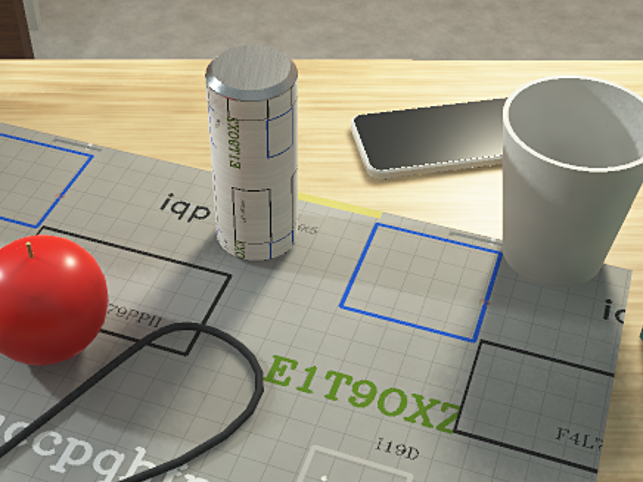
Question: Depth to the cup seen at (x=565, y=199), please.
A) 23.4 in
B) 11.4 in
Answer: A

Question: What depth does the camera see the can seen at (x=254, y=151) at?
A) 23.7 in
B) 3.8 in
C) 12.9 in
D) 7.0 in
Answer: A

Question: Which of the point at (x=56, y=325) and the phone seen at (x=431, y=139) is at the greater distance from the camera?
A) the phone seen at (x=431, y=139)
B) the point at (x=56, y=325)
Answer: A

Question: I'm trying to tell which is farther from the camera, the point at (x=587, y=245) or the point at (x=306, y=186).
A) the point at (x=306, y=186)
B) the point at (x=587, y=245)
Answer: A

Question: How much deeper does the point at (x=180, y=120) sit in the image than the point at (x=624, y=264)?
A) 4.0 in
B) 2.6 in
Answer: A

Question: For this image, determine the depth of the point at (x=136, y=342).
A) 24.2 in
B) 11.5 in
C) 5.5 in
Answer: A

